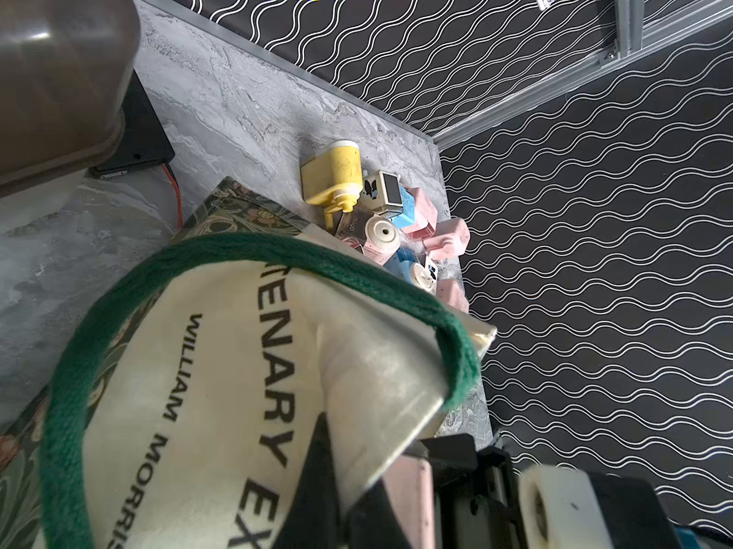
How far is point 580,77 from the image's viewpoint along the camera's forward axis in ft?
2.178

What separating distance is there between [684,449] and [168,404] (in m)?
0.874

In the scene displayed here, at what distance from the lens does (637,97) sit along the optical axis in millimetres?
634

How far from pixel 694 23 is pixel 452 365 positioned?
2.828 ft

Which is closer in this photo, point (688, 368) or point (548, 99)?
point (688, 368)

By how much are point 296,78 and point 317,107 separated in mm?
51

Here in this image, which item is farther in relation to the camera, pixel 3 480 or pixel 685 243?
pixel 685 243

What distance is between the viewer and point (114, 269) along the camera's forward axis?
0.249 m

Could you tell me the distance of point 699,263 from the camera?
60.0cm

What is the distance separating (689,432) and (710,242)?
0.328 m

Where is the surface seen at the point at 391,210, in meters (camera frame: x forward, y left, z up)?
(0.458, -0.035, 0.091)

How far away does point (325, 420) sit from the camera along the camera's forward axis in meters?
0.096

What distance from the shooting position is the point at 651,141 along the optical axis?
0.627 meters

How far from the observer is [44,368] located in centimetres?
21.0

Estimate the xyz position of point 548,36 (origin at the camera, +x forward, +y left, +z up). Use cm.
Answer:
(55.8, -32.4, 39.9)

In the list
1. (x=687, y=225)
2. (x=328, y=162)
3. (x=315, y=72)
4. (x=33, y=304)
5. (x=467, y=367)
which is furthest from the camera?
(x=687, y=225)

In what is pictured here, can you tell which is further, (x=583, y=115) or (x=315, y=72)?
(x=583, y=115)

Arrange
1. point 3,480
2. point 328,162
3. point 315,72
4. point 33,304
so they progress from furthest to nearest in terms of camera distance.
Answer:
1. point 315,72
2. point 328,162
3. point 33,304
4. point 3,480

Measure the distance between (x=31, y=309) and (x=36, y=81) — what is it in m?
0.203

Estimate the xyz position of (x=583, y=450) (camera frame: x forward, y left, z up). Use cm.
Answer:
(71.9, -47.3, -36.1)

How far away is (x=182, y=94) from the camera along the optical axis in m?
0.316

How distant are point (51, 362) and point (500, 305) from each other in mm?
830

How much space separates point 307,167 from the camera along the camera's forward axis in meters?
0.425
